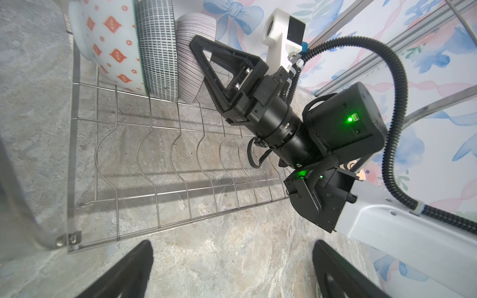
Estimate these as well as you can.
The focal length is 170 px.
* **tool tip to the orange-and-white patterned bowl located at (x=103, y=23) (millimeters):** 199
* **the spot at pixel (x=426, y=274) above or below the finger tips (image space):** below
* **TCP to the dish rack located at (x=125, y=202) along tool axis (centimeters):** 10.3
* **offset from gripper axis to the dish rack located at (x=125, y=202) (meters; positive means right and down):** -0.137, 0.060
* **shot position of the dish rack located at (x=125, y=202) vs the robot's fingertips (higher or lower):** higher
